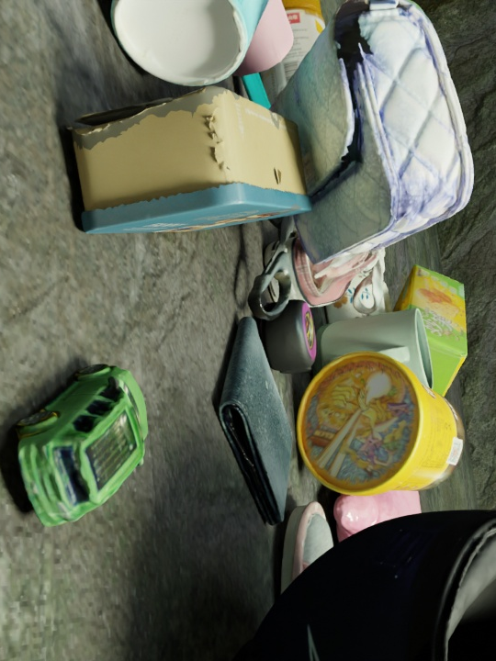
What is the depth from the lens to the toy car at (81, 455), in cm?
35.3
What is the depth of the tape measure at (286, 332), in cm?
66.5
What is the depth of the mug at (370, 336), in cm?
80.4
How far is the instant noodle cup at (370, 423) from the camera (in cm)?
72.7
